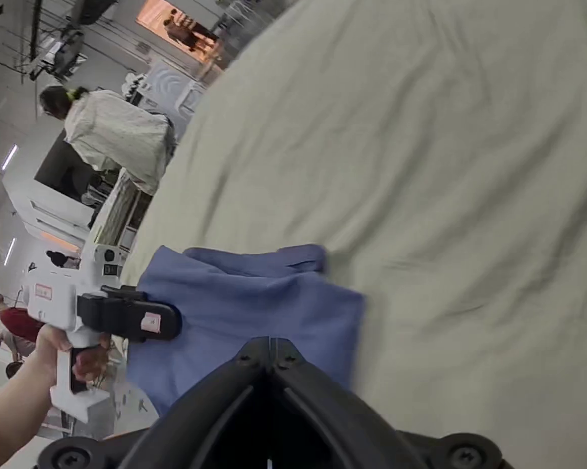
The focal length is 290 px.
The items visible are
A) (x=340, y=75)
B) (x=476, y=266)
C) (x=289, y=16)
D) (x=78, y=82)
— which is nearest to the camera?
(x=476, y=266)

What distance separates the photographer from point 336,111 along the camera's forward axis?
335 mm

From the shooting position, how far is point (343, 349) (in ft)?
0.657

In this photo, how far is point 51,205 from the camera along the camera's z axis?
5077 millimetres

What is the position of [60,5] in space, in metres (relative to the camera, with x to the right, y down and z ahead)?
(-5.929, -5.995, 4.072)

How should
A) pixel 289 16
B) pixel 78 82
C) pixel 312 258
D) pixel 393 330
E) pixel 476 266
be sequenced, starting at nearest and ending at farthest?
pixel 476 266 → pixel 393 330 → pixel 312 258 → pixel 289 16 → pixel 78 82

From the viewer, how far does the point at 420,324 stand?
0.174 m

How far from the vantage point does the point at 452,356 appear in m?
0.149

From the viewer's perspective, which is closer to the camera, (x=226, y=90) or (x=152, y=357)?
(x=152, y=357)

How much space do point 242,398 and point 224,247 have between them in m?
0.338

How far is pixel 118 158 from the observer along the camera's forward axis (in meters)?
1.281

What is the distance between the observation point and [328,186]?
29.4 centimetres

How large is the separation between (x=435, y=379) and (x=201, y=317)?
0.711 ft

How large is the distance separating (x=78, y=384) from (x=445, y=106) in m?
0.529

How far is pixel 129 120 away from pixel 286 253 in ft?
4.607

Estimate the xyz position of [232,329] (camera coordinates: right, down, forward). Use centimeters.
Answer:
(-5.6, 9.0, 25.6)

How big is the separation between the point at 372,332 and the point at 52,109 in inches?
68.87

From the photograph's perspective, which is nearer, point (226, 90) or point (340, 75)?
point (340, 75)

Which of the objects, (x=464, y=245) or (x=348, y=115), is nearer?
(x=464, y=245)

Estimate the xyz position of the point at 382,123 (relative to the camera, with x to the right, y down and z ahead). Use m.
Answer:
(0.092, -0.111, 0.269)

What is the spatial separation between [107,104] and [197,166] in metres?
1.026

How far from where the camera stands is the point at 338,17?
460 mm

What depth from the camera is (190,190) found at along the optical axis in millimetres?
643
